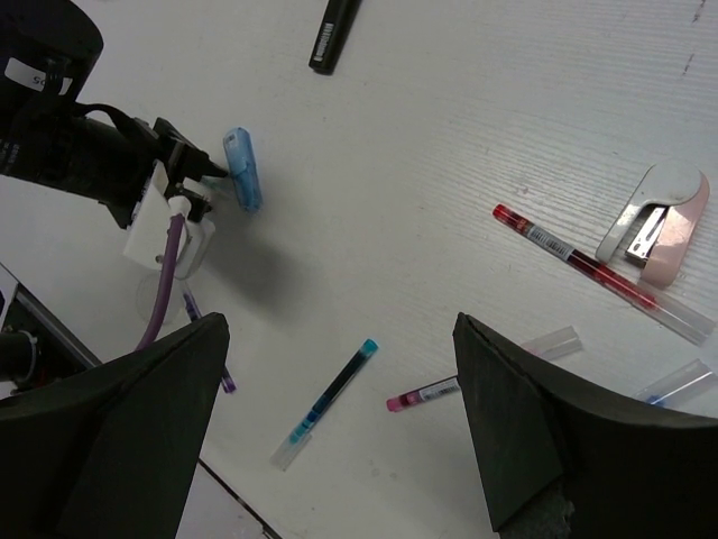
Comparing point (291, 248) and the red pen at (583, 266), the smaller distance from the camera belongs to the red pen at (583, 266).
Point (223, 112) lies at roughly 454 millimetres from the camera.
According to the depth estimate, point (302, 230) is 389 millimetres from the camera.
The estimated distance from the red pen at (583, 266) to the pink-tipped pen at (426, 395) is 135 millimetres.
